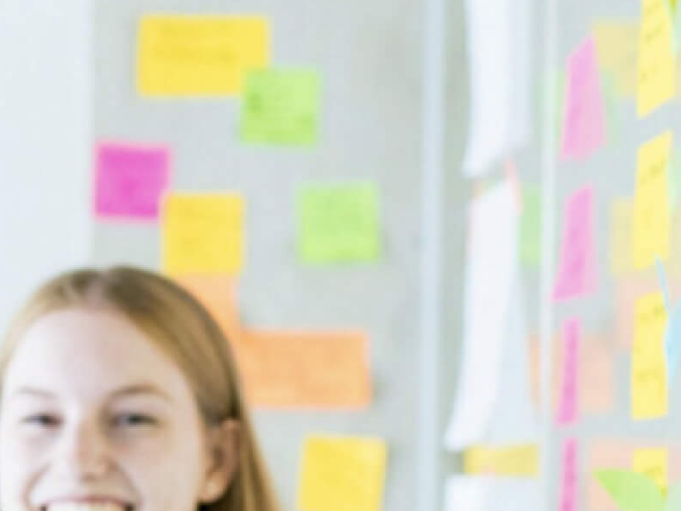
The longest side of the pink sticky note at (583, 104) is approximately 0.08 meters.
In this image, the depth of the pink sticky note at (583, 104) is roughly 2.04 meters.
